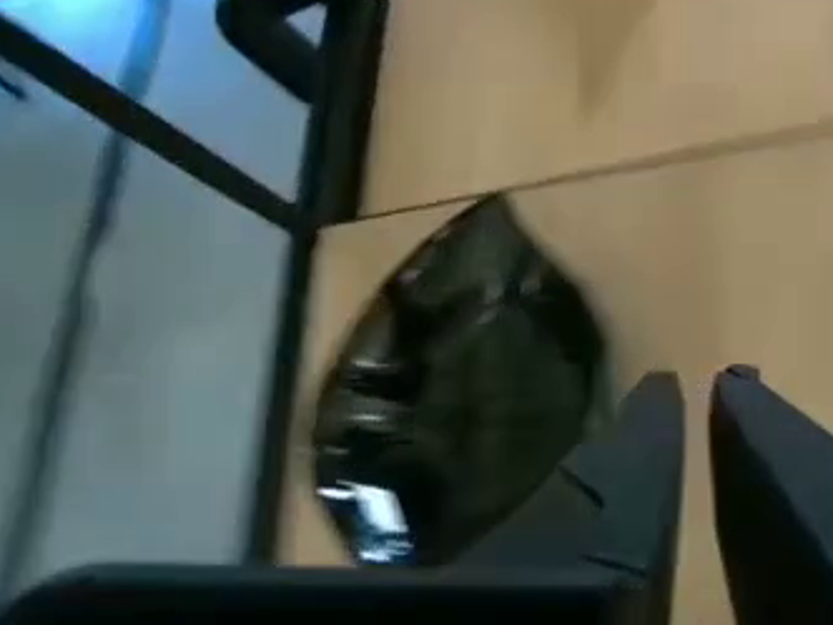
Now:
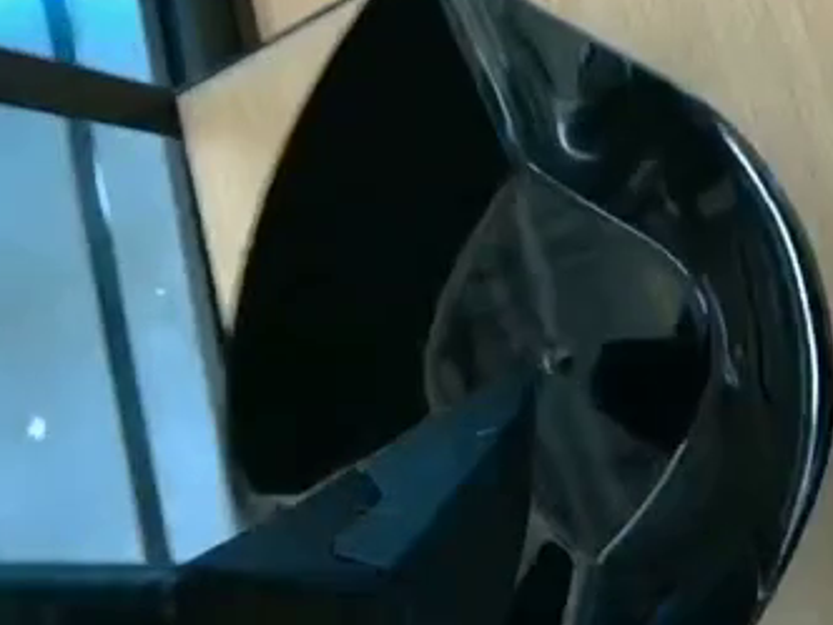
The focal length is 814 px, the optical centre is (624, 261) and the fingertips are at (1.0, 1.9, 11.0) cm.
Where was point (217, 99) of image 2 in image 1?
[339, 236]
